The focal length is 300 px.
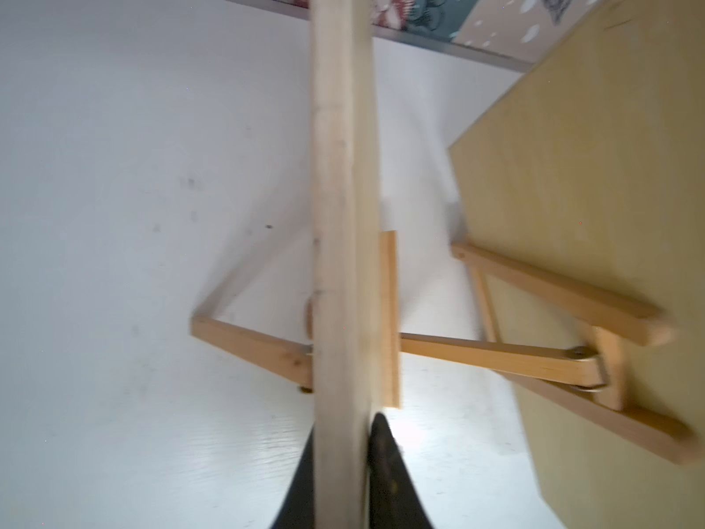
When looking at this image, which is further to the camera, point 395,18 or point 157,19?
point 395,18

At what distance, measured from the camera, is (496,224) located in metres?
0.318

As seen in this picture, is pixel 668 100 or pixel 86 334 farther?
pixel 86 334

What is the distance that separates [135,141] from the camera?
324mm

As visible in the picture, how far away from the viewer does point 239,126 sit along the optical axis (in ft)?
1.164

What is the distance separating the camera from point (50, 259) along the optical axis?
0.985 feet

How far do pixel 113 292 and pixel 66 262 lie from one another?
53mm

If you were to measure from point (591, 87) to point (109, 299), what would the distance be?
44.6cm

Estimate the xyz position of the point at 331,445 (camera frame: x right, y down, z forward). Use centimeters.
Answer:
(-0.5, 3.7, 6.5)

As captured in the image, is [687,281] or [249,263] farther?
[249,263]

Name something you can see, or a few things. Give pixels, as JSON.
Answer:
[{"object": "wooden easel", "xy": [255, 343]}]

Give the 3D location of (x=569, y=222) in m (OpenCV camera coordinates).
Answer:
(0.159, -0.029, 0.221)

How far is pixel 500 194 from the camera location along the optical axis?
0.298m

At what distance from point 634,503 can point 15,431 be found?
0.547 metres

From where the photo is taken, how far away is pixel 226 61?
353 mm

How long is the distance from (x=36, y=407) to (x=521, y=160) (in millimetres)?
513

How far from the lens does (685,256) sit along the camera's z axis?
0.154 metres

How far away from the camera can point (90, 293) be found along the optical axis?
1.014ft
